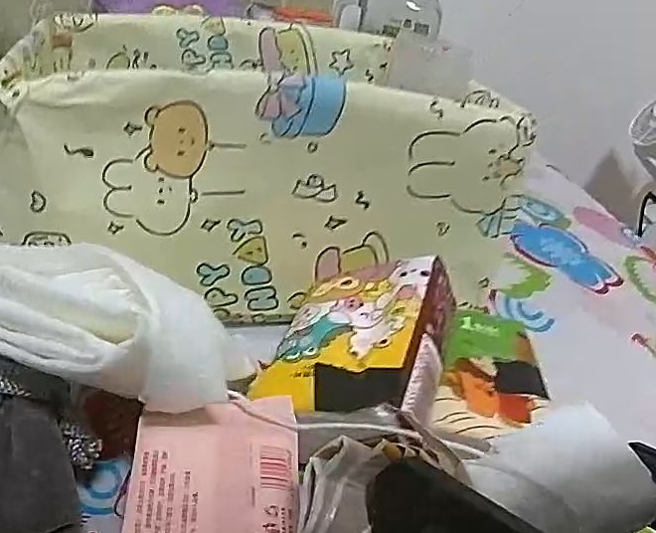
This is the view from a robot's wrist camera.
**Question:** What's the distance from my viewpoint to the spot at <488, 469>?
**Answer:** approximately 0.127 meters

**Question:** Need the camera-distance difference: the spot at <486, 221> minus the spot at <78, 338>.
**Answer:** approximately 0.114 meters

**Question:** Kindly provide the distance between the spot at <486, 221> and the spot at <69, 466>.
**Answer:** approximately 0.178 meters

